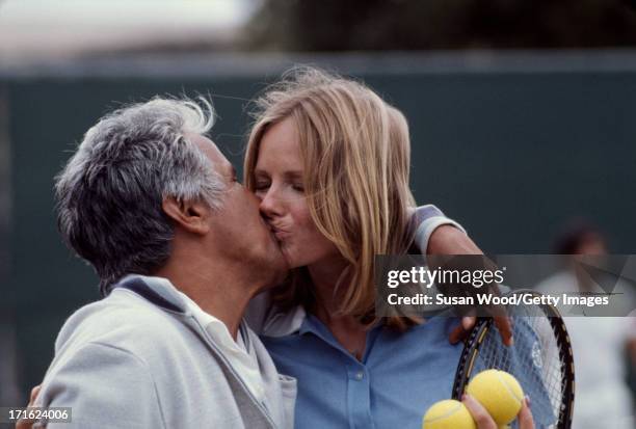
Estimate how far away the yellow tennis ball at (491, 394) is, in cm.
396.6
